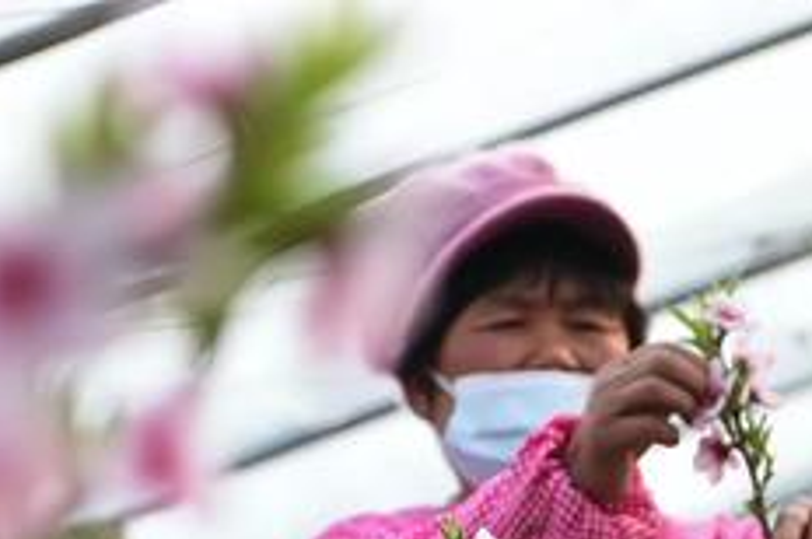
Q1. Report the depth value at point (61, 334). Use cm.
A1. That's 171 cm.

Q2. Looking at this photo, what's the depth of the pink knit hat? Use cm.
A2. Around 352 cm.

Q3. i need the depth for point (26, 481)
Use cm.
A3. I'd say 172 cm.

